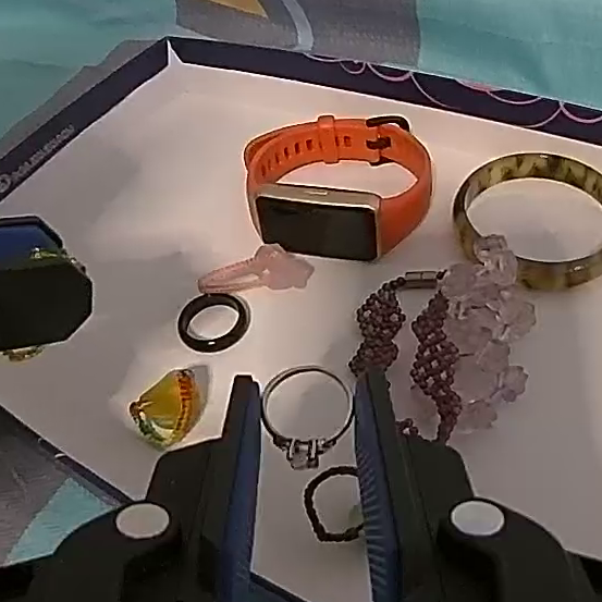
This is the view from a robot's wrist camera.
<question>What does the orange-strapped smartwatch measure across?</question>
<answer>around 6.1 cm</answer>
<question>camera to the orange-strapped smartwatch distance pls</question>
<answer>around 21.2 cm</answer>
